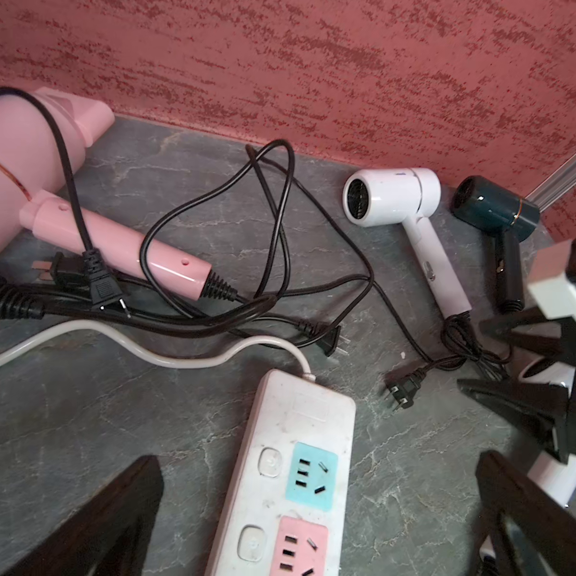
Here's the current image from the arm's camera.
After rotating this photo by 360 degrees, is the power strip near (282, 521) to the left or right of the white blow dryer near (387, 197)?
Left.
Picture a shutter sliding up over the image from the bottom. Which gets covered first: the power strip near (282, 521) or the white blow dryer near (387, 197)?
The power strip.
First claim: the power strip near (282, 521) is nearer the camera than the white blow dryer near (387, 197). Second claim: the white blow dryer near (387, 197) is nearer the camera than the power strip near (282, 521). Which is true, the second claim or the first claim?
The first claim.
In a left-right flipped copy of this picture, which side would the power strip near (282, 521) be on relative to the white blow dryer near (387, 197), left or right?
Right.
